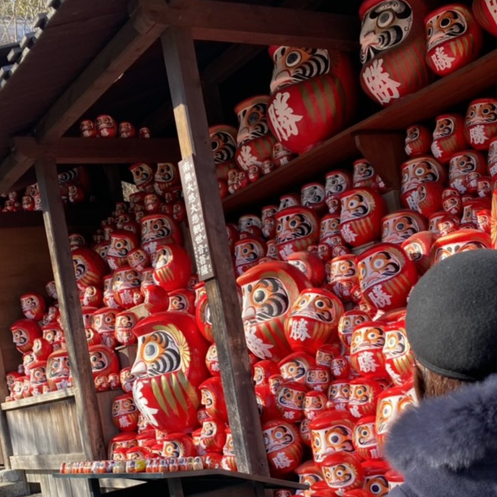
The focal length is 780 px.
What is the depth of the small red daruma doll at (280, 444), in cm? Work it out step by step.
Edge pixels: (275, 419), (289, 474)
Physical span ~ 35.5 cm
Span in pixels = sqrt((289 - 275)**2 + (474 - 419)**2) = 57 px
Depth = focal length * physical span / span in pixels = 780 * 35.5 / 57 = 485.8 cm
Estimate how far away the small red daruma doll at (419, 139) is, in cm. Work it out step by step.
Edge pixels: (417, 124), (417, 157)
Physical span ~ 21.3 cm
Span in pixels = 157 - 124 = 33 px
Depth = focal length * physical span / span in pixels = 780 * 21.3 / 33 = 503.5 cm
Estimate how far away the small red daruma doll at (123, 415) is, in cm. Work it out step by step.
Edge pixels: (125, 393), (125, 432)
Physical span ~ 33.6 cm
Span in pixels = 432 - 393 = 39 px
Depth = focal length * physical span / span in pixels = 780 * 33.6 / 39 = 672.0 cm
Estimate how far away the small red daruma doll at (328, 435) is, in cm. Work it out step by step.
Edge pixels: (321, 412), (321, 461)
Physical span ~ 29.0 cm
Span in pixels = 461 - 412 = 49 px
Depth = focal length * physical span / span in pixels = 780 * 29.0 / 49 = 461.6 cm
